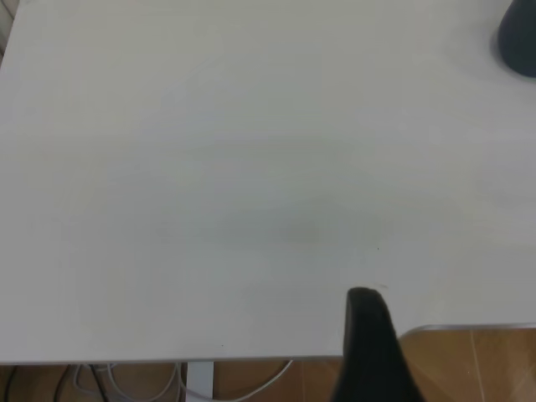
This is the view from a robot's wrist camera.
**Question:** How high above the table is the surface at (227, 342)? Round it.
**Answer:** 0 centimeters

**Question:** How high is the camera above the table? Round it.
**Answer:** 46 centimeters

